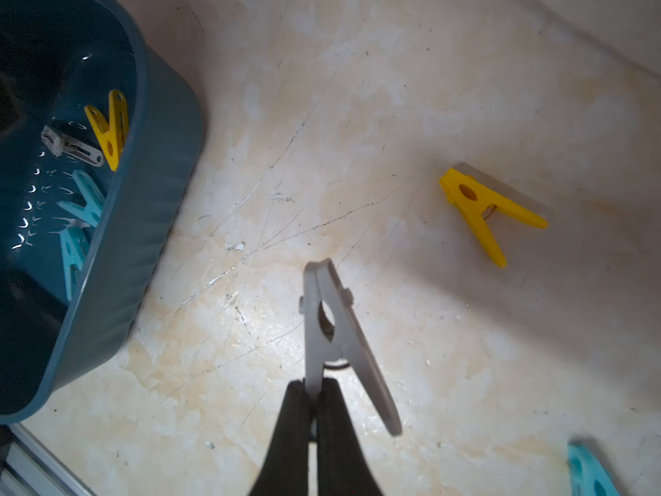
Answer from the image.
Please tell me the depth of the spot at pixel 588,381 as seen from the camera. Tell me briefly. Depth: 16.1cm.
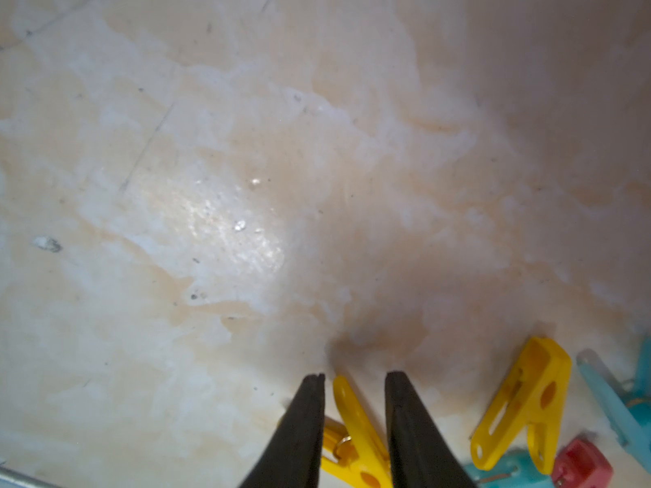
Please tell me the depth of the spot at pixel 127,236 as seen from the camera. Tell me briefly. Depth: 9.7cm.
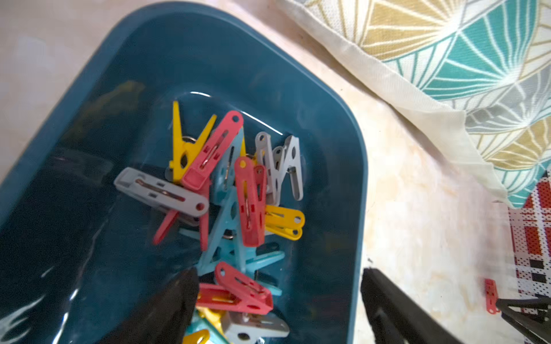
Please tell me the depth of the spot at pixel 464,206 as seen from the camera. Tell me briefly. Depth: 38.5cm.
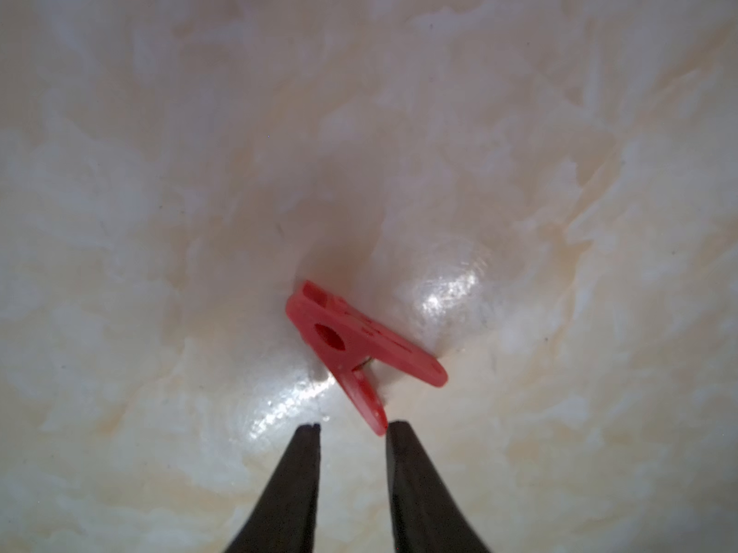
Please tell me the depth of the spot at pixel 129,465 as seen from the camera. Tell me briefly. Depth: 11.7cm.
